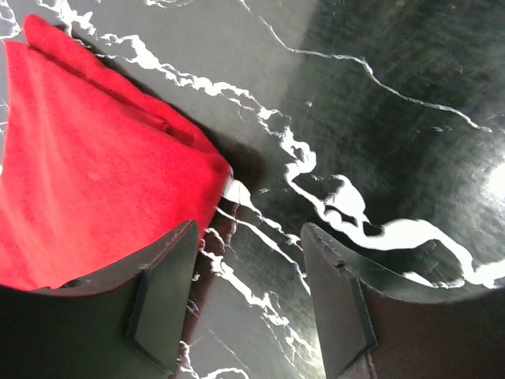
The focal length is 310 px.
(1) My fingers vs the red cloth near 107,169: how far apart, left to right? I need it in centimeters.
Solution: left: 8.0
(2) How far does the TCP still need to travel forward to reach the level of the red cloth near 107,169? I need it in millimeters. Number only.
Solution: 39
